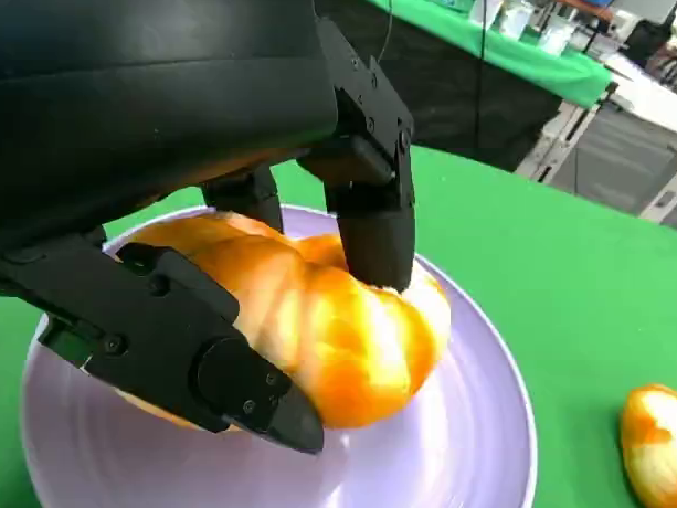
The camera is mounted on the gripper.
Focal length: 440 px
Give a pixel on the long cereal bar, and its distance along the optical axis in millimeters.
I don't see the long cereal bar anywhere in the frame.
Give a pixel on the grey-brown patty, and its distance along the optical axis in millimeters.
The camera can't see the grey-brown patty from here.
What's the range from the camera to the pale plate at pixel (x=473, y=442)?
182 mm.
